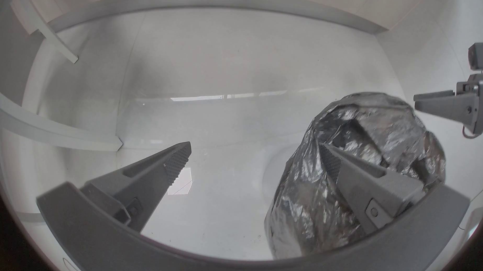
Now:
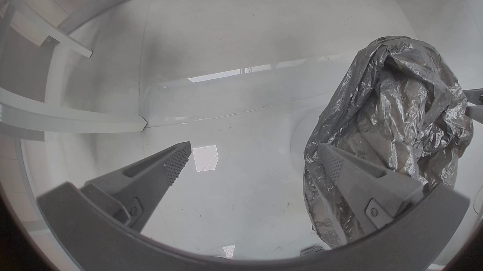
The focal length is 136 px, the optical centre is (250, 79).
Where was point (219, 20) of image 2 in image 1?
[205, 51]
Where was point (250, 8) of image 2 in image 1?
[235, 43]
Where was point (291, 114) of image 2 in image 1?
[265, 150]
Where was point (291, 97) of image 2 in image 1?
[266, 133]
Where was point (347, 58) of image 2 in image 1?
[324, 97]
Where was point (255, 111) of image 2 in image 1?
[230, 145]
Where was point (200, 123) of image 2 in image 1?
hidden
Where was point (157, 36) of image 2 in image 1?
[143, 58]
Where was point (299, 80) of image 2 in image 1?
[275, 118]
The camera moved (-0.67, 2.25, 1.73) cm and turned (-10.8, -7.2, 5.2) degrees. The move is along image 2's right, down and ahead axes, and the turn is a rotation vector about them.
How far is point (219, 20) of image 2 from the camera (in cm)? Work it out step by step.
In image 1: (205, 51)
Lens distortion: small
Without the rotation = (205, 51) rotated by (10.8, 7.2, -5.2) degrees = (218, 28)
Disparity in y = 28 - 20 = 8 px, too small to triangulate
Depth: about 34.6 cm
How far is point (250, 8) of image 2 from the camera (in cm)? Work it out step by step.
In image 1: (235, 43)
Lens distortion: small
Without the rotation = (235, 43) rotated by (10.8, 7.2, -5.2) degrees = (247, 15)
Disparity in y = 15 - 8 = 7 px, too small to triangulate
Depth: about 36.3 cm
